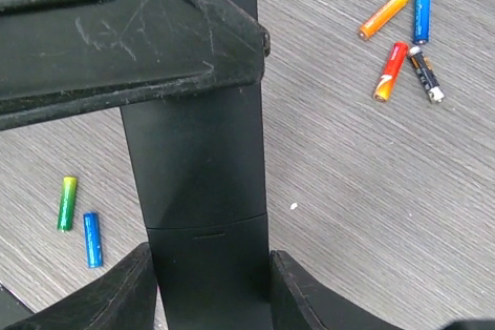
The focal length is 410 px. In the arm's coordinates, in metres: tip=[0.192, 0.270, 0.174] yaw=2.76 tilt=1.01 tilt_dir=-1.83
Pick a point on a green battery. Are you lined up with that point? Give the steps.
Green battery: at (67, 204)
Spot straight below the gripper: (213, 256)
Offset right in the image ~ -0.147 m
Offset up in the image ~ 0.039 m
Image right, in the arm's axes = (cos(yaw), sin(yaw)) = (cos(2.76), sin(2.76)) = (-0.928, 0.372)
Image up, in the arm's axes = (-sin(yaw), cos(yaw)) = (-0.372, -0.928)
Move = offset right * image right + offset up * image up = -0.147 * (-0.928, 0.372) + 0.039 * (-0.372, -0.928) = (0.122, -0.091) m
New position = tip + move = (0.192, 0.270) + (0.122, -0.091) = (0.314, 0.179) m
Length of the move = sqrt(0.122**2 + (-0.091)**2) = 0.152 m
Lined up (within 0.02 m)? 0.152 >= 0.02, so no
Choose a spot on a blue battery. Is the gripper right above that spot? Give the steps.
Blue battery: at (91, 240)
Spot straight below the gripper: (213, 256)
Offset right in the image ~ -0.125 m
Offset up in the image ~ 0.011 m
Image right, in the arm's axes = (cos(yaw), sin(yaw)) = (cos(2.76), sin(2.76)) = (-0.928, 0.372)
Image up, in the arm's axes = (-sin(yaw), cos(yaw)) = (-0.372, -0.928)
Move = offset right * image right + offset up * image up = -0.125 * (-0.928, 0.372) + 0.011 * (-0.372, -0.928) = (0.112, -0.057) m
New position = tip + move = (0.192, 0.270) + (0.112, -0.057) = (0.304, 0.213) m
Length of the move = sqrt(0.112**2 + (-0.057)**2) = 0.126 m
Lined up (within 0.02 m)? 0.126 >= 0.02, so no
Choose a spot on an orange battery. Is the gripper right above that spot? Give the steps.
Orange battery: at (384, 14)
Spot straight below the gripper: (213, 256)
Offset right in the image ~ 0.094 m
Offset up in the image ~ 0.176 m
Image right, in the arm's axes = (cos(yaw), sin(yaw)) = (cos(2.76), sin(2.76)) = (-0.928, 0.372)
Image up, in the arm's axes = (-sin(yaw), cos(yaw)) = (-0.372, -0.928)
Move = offset right * image right + offset up * image up = 0.094 * (-0.928, 0.372) + 0.176 * (-0.372, -0.928) = (-0.153, -0.128) m
New position = tip + move = (0.192, 0.270) + (-0.153, -0.128) = (0.039, 0.142) m
Length of the move = sqrt((-0.153)**2 + (-0.128)**2) = 0.199 m
Lined up (within 0.02 m)? 0.199 >= 0.02, so no
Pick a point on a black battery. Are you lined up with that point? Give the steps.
Black battery: at (426, 73)
Spot straight below the gripper: (213, 256)
Offset right in the image ~ 0.121 m
Offset up in the image ~ 0.130 m
Image right, in the arm's axes = (cos(yaw), sin(yaw)) = (cos(2.76), sin(2.76)) = (-0.928, 0.372)
Image up, in the arm's axes = (-sin(yaw), cos(yaw)) = (-0.372, -0.928)
Move = offset right * image right + offset up * image up = 0.121 * (-0.928, 0.372) + 0.130 * (-0.372, -0.928) = (-0.161, -0.076) m
New position = tip + move = (0.192, 0.270) + (-0.161, -0.076) = (0.031, 0.194) m
Length of the move = sqrt((-0.161)**2 + (-0.076)**2) = 0.178 m
Lined up (within 0.02 m)? 0.178 >= 0.02, so no
